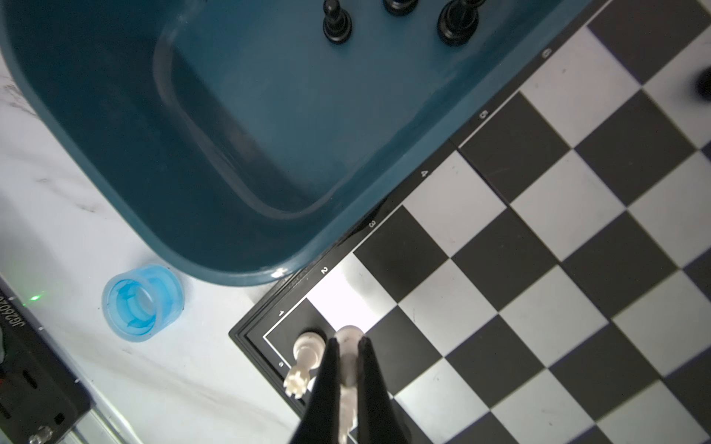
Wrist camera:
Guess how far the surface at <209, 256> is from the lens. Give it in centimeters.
~9.9 cm

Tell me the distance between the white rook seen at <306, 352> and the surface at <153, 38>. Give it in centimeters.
~18.8 cm

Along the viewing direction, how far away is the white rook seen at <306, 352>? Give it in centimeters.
~13.0 cm

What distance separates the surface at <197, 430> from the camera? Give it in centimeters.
~18.1 cm

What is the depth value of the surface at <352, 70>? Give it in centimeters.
~13.8 cm

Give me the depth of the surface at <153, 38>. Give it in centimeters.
~14.5 cm

